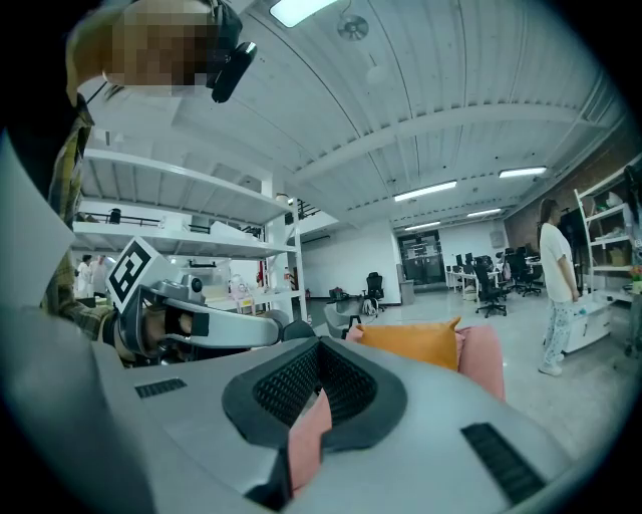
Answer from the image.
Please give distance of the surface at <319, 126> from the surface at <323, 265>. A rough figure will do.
439 centimetres
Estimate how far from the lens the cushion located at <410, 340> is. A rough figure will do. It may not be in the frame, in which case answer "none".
42 centimetres
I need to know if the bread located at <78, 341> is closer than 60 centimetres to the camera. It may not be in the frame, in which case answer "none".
none
